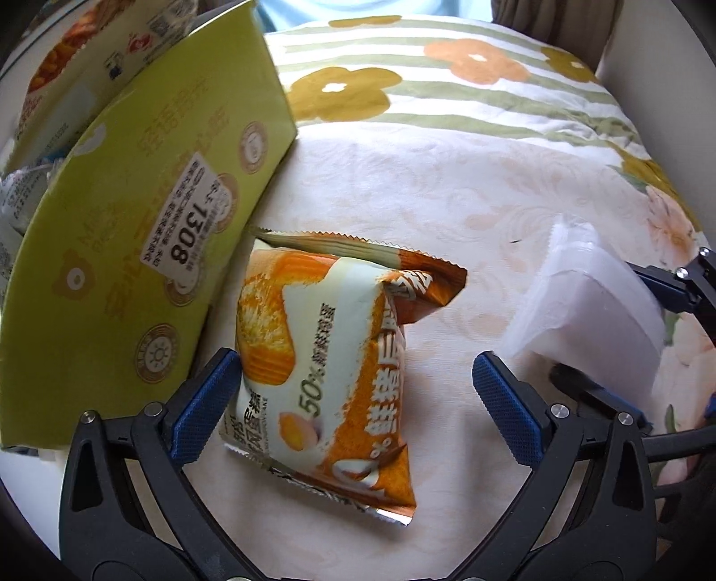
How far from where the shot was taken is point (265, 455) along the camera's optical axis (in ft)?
0.265

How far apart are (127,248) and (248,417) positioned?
0.080 meters

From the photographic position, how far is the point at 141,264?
0.292 ft

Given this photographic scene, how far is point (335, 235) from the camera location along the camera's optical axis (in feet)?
0.293

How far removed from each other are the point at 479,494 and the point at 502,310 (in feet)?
0.315

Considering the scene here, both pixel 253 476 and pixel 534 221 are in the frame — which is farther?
pixel 534 221

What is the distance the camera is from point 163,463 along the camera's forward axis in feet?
0.132

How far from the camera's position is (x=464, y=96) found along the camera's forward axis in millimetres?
460

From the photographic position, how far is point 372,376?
0.069 meters

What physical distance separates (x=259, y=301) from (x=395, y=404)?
0.052 m

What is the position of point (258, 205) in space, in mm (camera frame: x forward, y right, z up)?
(169, -65, 44)

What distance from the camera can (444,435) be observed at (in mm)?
107

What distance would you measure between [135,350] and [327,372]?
0.093 m

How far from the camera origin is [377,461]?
0.069m

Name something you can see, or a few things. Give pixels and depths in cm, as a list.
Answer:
- orange-and-cream snack bag (322, 357): 7.3 cm
- yellow-green cardboard box (148, 223): 8.8 cm
- bed (447, 178): 15.9 cm

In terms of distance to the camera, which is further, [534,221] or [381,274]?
[534,221]

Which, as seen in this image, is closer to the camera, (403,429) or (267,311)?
(267,311)

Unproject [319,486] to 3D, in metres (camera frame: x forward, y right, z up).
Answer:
(0.074, -0.013, -0.075)
